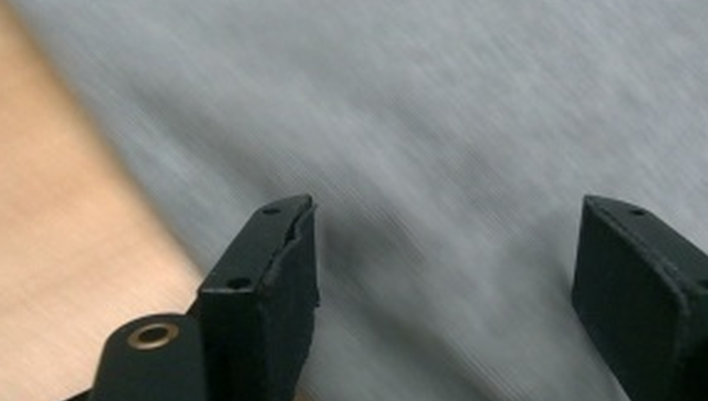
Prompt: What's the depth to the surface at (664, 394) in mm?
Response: 66

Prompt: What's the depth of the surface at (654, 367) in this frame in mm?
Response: 69

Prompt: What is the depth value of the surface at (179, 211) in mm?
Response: 109

